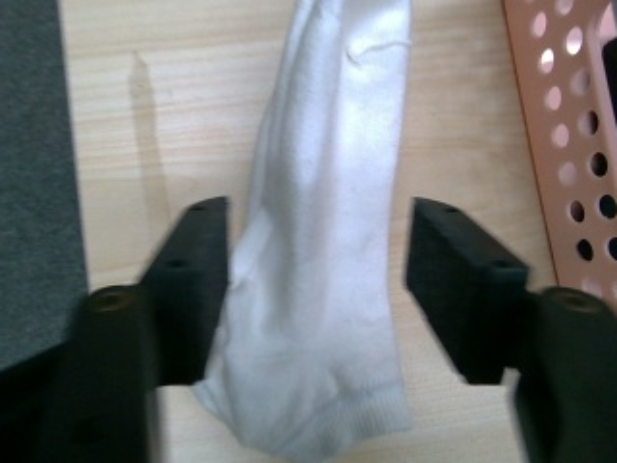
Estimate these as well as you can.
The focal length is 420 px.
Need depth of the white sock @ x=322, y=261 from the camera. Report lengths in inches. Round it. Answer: Somewhere near 6 in.
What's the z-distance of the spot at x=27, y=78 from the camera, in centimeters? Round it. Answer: About 79 cm.
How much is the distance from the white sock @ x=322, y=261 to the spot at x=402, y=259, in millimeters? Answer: I'd say 50 mm.
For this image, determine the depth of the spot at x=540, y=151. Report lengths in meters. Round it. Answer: Its depth is about 0.18 m.
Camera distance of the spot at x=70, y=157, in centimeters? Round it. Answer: Roughly 78 cm.
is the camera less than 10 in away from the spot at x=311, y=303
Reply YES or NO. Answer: YES
